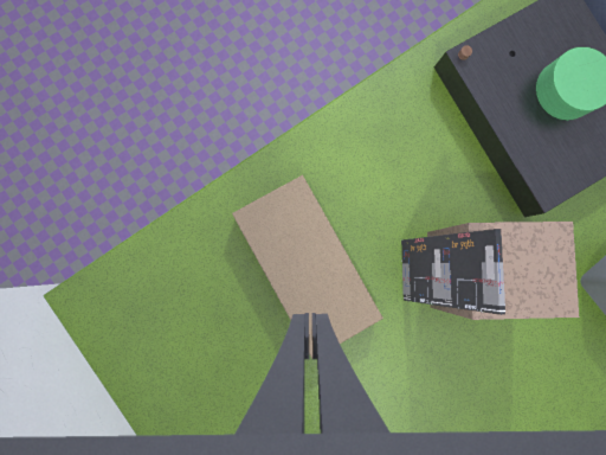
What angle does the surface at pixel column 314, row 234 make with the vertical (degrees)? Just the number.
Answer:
90
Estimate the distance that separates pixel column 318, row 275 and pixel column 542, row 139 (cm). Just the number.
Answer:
23.0
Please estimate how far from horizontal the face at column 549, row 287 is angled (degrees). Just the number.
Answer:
0
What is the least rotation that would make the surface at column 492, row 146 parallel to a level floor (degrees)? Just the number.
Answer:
90
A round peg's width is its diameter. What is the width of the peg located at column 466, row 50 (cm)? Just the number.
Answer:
1.0
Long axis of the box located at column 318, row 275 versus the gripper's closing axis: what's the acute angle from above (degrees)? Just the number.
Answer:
62
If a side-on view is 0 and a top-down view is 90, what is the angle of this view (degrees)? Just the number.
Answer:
84
